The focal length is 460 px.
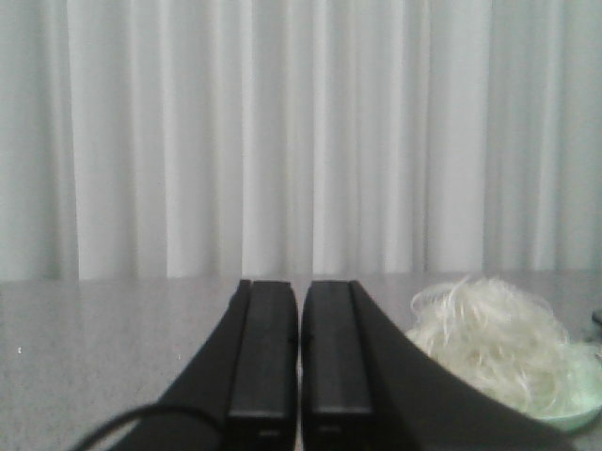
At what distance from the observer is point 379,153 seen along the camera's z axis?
2.678ft

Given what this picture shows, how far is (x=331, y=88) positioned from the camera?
31.16 inches

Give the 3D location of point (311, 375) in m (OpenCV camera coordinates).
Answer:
(0.002, 0.031, 0.083)

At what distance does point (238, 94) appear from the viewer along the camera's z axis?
2.619 feet

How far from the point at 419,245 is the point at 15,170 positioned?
71.8 centimetres

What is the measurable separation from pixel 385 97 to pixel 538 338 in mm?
509

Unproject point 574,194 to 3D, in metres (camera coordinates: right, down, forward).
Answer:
(0.491, -0.018, 0.839)

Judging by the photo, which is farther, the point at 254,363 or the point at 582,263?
the point at 582,263

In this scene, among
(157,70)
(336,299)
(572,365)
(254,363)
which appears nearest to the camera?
(254,363)

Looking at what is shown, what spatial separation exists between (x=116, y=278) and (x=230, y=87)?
394 mm

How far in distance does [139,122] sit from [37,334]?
1.263 ft

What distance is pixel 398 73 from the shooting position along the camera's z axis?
788 mm

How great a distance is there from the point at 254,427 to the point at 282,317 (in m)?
0.03

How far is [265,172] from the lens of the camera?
2.658 feet

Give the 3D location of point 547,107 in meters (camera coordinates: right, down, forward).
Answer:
(0.425, -0.168, 0.803)

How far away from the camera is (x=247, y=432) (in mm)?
71

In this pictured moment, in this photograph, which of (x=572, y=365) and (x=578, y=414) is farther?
(x=572, y=365)

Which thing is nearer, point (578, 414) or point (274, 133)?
point (578, 414)

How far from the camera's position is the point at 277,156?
2.673 ft

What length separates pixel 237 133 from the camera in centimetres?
80.6

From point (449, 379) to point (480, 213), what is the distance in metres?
0.80

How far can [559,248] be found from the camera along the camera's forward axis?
84.4 cm

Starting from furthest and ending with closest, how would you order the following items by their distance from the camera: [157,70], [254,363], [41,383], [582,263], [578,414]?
[582,263] → [157,70] → [41,383] → [578,414] → [254,363]
